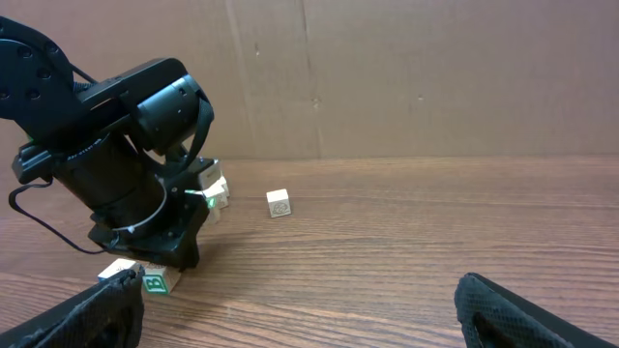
Q1. How far should you strafe to line up with the green-lettered cube at (155, 281)? Give it in centimetres.
A1. left 17.1

Q2. Along the approach direction, how far is the green-lettered cube at (155, 281) past the fingertips? Give it in centimetres. Leave out the unit.
A2. 19.5

